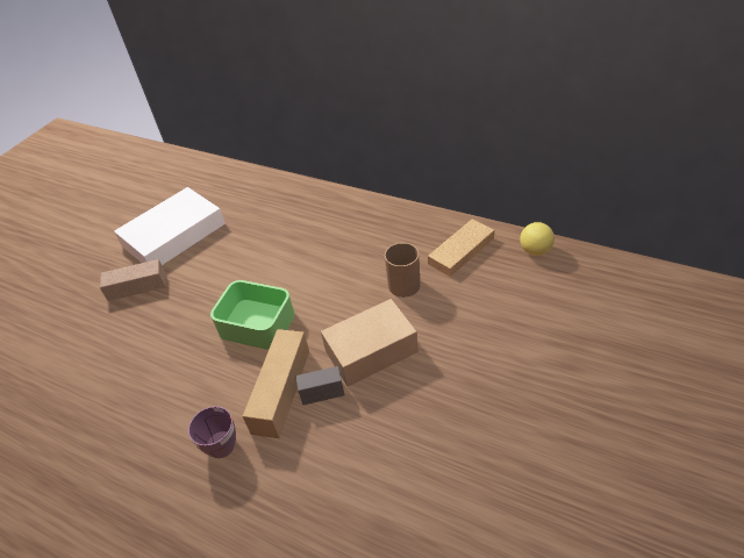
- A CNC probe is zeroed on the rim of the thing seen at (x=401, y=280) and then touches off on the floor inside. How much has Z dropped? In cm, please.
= 7
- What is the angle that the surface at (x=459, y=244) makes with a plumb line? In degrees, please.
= 90
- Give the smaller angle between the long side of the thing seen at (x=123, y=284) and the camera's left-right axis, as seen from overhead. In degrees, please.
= 14
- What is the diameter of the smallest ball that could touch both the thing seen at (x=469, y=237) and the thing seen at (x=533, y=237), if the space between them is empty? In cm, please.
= 5
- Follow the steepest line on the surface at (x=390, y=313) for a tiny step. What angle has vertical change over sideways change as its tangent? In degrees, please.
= 0
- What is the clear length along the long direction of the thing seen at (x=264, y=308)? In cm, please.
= 10
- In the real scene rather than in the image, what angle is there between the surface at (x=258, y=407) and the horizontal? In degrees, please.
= 0
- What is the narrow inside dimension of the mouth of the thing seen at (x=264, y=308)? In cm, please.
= 8
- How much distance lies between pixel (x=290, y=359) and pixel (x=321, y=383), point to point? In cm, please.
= 6
